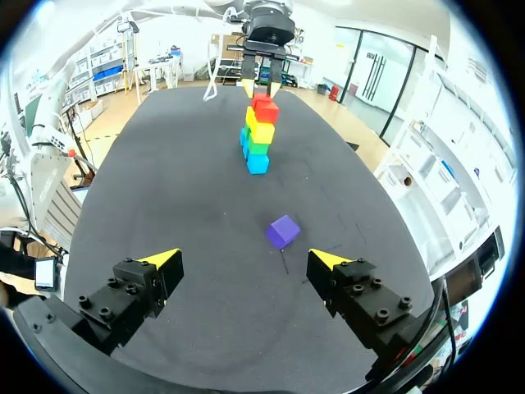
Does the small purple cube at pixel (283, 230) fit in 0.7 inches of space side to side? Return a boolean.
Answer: False
